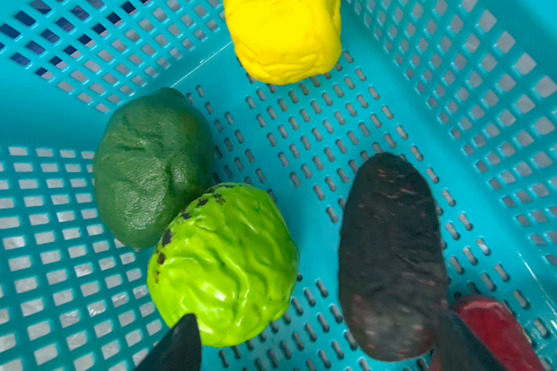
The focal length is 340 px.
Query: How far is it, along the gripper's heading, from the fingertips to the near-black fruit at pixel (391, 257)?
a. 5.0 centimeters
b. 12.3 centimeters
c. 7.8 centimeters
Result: a.
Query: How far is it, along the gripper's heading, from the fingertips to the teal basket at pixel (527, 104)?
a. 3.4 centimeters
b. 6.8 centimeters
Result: b.
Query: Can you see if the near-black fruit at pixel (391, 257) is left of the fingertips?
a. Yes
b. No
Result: b.
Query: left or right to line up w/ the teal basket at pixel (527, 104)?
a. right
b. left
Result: a.
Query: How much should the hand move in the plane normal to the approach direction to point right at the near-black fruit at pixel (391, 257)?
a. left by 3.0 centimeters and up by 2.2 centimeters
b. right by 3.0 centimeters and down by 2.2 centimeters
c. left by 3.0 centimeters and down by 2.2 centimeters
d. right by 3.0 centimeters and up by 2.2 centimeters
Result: b.
